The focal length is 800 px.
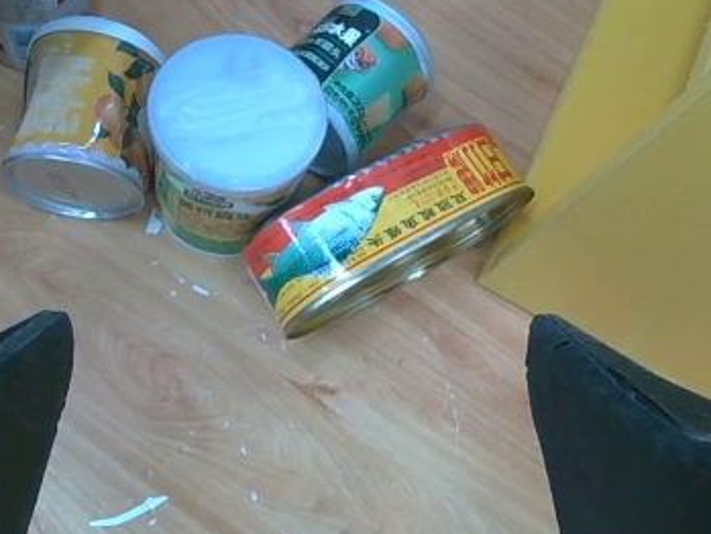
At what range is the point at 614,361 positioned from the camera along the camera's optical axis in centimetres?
11.9

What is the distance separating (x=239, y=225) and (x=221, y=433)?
97mm

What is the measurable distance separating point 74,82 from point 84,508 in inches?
7.32

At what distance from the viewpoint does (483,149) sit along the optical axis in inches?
14.94

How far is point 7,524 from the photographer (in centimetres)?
12.2

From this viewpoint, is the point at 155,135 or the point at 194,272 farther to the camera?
the point at 194,272

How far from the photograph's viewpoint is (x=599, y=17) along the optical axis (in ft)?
1.615

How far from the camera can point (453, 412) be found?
15.67 inches

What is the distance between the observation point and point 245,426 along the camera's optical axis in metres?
0.373

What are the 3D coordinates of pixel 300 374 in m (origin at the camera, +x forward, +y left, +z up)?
(0.387, 0.027, -0.052)

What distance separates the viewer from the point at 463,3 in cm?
48.6

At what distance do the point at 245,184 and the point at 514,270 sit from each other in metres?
0.147

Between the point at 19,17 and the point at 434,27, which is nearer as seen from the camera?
the point at 19,17

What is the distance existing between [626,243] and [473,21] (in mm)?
211

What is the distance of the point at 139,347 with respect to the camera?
0.374 metres

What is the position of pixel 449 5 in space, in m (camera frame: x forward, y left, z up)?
(0.483, -0.058, 0.161)

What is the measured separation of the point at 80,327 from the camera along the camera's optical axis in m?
0.370

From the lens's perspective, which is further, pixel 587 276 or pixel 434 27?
pixel 434 27

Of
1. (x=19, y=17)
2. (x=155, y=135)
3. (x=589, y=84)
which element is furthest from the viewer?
(x=589, y=84)

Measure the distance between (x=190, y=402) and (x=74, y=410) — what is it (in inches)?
2.05

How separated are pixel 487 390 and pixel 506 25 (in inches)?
8.97

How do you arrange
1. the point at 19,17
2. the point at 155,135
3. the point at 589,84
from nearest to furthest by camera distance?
1. the point at 155,135
2. the point at 19,17
3. the point at 589,84

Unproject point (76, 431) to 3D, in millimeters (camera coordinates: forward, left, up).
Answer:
(355, 126, -74)
